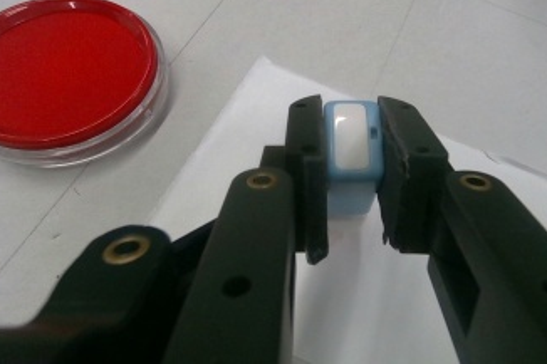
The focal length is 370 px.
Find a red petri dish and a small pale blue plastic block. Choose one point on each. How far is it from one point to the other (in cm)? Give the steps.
Red petri dish: pixel (67, 91), depth ≈ 14.4 cm
Small pale blue plastic block: pixel (351, 116), depth ≈ 10.5 cm
Gap across the image ≈ 11.1 cm
Depth gap = 14.4 − 10.5 = 3.9 cm
Total distance = √(gap across the image² + depth gap²) = √(11.1² + 3.9²) = 11.8 cm
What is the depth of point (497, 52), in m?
0.20
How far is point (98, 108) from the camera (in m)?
0.14
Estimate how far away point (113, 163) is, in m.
0.15
